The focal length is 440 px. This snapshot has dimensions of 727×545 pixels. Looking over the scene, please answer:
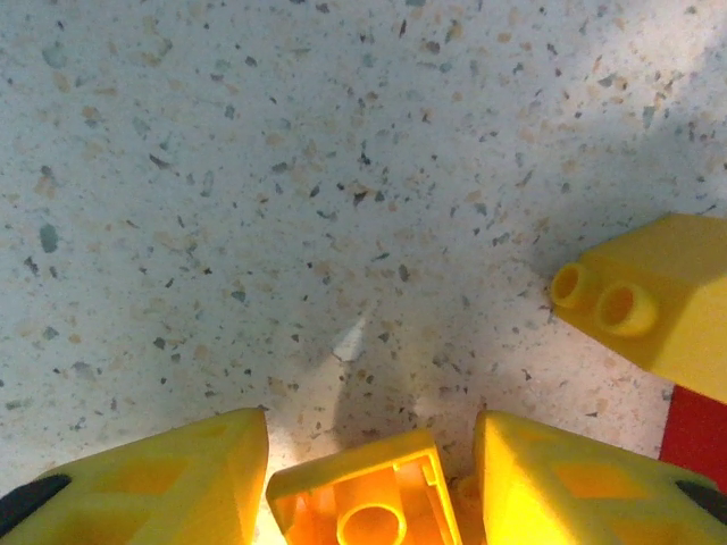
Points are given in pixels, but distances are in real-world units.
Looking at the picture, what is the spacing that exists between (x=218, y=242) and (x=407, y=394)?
5.4 centimetres

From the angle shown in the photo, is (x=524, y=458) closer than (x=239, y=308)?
Yes

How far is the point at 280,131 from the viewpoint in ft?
0.282

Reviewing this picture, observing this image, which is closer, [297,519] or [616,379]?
[297,519]

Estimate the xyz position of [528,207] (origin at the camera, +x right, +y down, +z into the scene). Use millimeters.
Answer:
(35, -14, 95)

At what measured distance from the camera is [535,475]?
0.064 meters

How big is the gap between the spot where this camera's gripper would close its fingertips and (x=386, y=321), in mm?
24

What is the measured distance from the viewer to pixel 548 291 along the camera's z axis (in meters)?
0.100

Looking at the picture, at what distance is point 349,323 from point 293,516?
1.53 inches

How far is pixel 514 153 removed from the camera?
0.300 feet

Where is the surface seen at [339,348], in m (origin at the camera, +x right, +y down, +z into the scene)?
(-0.005, 0.017, 0.097)

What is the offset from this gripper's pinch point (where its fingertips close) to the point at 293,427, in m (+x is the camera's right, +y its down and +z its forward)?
(-0.017, 0.001, 0.008)

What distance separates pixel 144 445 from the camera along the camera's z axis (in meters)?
0.073

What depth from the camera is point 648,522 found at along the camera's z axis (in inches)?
2.22

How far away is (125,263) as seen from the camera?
89 mm

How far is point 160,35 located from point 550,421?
0.388 ft

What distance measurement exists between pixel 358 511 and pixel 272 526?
3.2 centimetres

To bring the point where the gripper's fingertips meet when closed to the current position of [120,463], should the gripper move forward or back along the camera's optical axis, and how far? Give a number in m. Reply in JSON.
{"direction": "back", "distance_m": 0.025}

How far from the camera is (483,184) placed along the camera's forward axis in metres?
0.092

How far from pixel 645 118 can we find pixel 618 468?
0.232ft

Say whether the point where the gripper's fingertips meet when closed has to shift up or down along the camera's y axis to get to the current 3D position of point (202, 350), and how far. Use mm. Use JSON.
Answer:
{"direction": "up", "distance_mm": 17}

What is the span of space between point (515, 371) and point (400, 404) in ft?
0.092

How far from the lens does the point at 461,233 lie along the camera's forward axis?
3.71 inches

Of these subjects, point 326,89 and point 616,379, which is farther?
point 616,379

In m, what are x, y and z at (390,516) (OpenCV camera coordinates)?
(0.005, 0.048, 0.086)
